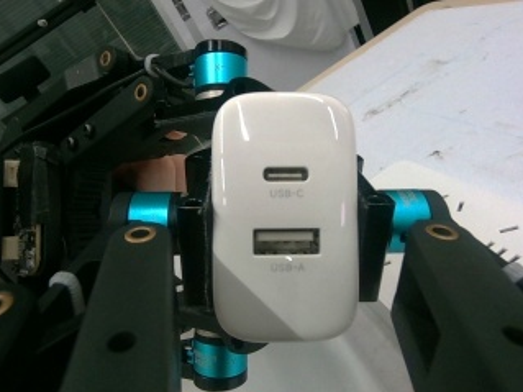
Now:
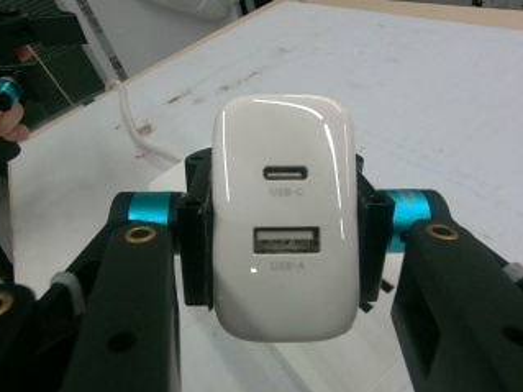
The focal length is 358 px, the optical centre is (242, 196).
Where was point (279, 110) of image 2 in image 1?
moved
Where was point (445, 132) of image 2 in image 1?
out of view
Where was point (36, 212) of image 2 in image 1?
hidden
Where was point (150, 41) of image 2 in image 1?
[267, 80]
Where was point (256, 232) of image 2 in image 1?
moved
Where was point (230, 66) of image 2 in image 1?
[373, 88]
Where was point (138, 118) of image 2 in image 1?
hidden
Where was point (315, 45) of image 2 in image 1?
[484, 49]
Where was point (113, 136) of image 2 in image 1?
hidden
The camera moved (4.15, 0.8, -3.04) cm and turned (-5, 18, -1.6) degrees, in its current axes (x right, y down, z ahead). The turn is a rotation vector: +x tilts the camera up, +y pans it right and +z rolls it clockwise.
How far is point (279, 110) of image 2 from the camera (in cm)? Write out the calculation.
Same point in image 1: it moved, so can't triangulate
Depth ≈ 8.9 cm
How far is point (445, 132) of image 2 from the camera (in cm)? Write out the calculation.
Same point in image 1: out of view, so can't triangulate
Depth ≈ 26.9 cm
